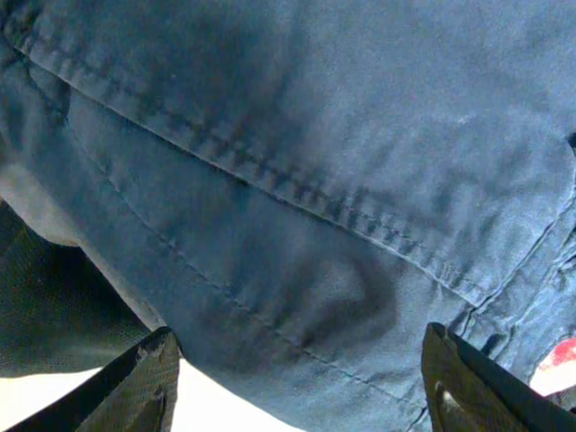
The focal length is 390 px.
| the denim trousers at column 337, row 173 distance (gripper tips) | 50 millimeters |
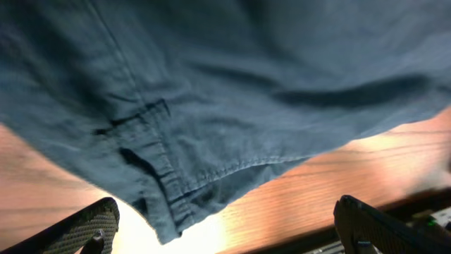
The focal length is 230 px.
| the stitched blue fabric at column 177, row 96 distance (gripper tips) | 77 millimeters |
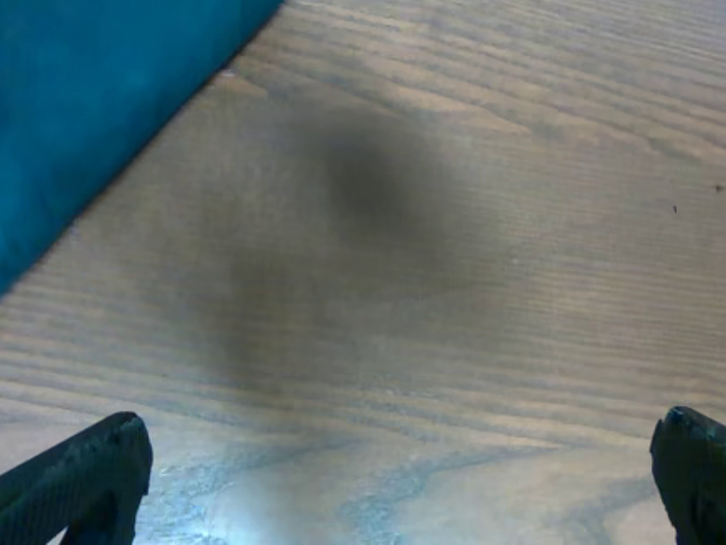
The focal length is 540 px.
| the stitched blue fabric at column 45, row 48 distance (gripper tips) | 259 millimeters |
